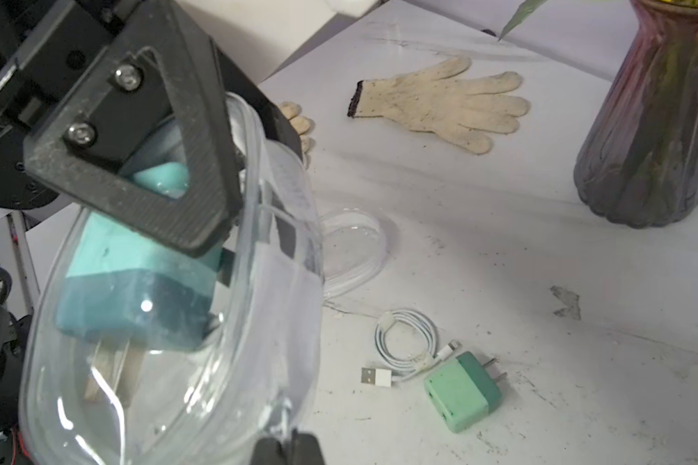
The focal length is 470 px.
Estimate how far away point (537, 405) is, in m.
0.373
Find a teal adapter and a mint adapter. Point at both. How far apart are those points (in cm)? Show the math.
Teal adapter: at (128, 288), depth ≈ 11.7 cm
Mint adapter: at (461, 391), depth ≈ 36.8 cm
Difference across the image ≈ 21.7 cm
Depth difference = 36.8 − 11.7 = 25.1 cm
Straight-line distance = √(difference across the image² + depth difference²) = √(21.7² + 25.1²) = 33.2 cm
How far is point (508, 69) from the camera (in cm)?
63.8
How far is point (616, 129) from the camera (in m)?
0.411
